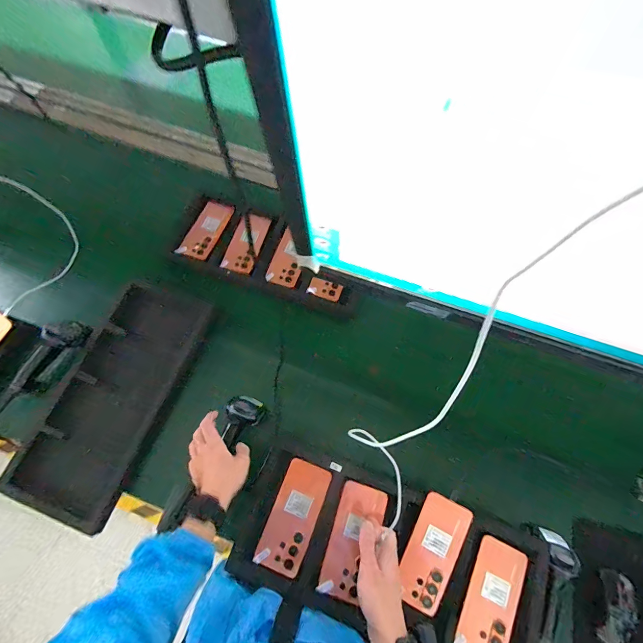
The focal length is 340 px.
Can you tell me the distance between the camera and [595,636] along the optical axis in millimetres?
594

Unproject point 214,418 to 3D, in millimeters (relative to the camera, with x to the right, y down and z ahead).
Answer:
(-192, 173, 607)

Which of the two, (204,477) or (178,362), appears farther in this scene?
(178,362)

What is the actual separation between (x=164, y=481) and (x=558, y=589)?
0.755 m

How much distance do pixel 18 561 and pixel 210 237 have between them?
5.108ft

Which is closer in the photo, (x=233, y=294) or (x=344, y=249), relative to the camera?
(x=344, y=249)

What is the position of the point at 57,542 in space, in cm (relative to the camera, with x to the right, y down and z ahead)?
(-108.3, 90.7, 139.9)

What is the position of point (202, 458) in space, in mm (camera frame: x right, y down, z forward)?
(-193, 221, 550)

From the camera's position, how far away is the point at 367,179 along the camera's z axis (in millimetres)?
249

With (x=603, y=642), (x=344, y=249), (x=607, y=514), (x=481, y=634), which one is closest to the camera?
(x=344, y=249)

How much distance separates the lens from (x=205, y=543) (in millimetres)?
433

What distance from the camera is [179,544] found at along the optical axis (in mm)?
426

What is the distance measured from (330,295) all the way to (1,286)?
100.1cm

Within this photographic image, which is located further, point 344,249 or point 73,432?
point 73,432

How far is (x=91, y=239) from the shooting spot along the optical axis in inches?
32.38

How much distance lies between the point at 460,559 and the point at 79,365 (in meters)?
0.873

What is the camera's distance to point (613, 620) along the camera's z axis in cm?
59.4

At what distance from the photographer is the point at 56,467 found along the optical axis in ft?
2.256

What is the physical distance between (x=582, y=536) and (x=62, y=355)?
115.3 centimetres

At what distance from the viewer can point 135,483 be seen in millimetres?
698

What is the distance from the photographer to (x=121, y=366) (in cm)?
78.6

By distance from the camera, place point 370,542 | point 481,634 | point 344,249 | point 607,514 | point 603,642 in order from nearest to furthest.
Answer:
point 344,249 < point 370,542 < point 481,634 < point 603,642 < point 607,514

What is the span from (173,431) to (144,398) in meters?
0.097
